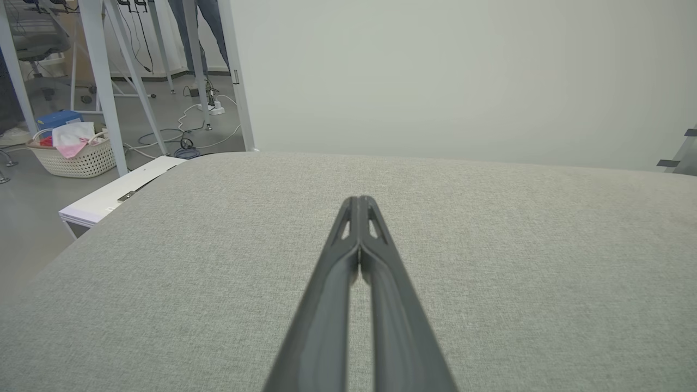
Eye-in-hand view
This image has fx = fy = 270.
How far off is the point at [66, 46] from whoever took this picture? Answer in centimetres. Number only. 186.6
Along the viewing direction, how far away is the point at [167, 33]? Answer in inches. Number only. 92.7
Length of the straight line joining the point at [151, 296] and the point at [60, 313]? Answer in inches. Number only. 3.2
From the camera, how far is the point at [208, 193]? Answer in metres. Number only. 0.369
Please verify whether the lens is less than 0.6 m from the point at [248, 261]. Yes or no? yes
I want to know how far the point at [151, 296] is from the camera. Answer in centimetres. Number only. 23.2
